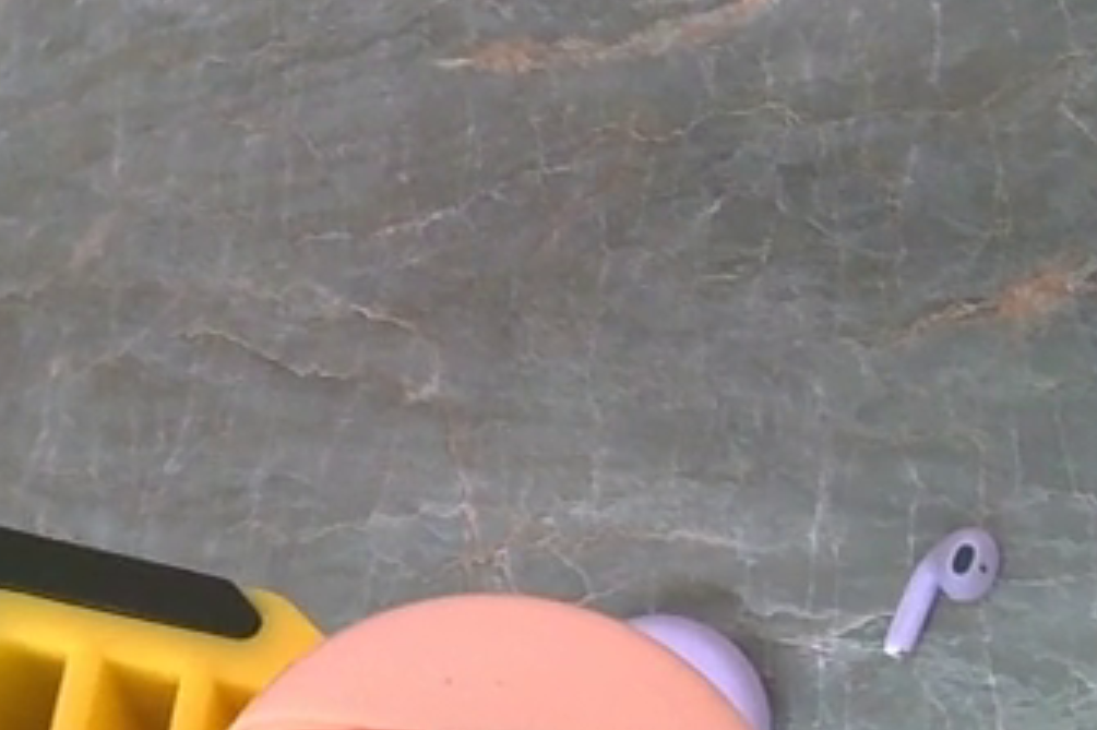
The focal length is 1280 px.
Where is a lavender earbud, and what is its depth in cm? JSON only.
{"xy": [948, 587], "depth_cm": 26.8}
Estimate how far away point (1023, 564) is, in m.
0.273
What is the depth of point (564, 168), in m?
0.355
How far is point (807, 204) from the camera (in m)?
0.316
